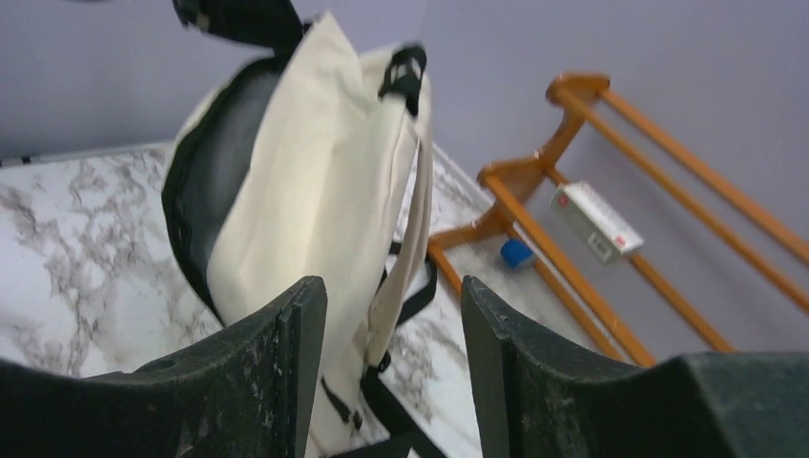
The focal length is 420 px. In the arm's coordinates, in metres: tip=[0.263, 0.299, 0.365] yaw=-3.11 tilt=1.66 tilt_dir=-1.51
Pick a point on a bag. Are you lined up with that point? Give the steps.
Bag: at (315, 181)
Going straight down, the gripper lands: below the picture
Offset right in the picture ≈ -0.038 m
Offset up in the picture ≈ 0.107 m
Picture right, in the arm's axes = (cos(yaw), sin(yaw)) = (cos(-3.11), sin(-3.11)) = (-1.000, -0.032)
Picture up, in the arm's axes = (-sin(yaw), cos(yaw)) = (0.032, -1.000)
Move = offset right × picture right + offset up × picture up = -0.038 × (-1.000, -0.032) + 0.107 × (0.032, -1.000) = (0.041, -0.106) m
New position = tip + move = (0.263, 0.299) + (0.041, -0.106) = (0.304, 0.193) m
Distance to move = √(0.041² + (-0.106)²) = 0.114 m
Lined up (within 0.02 m)? 0.114 ≥ 0.02, so no
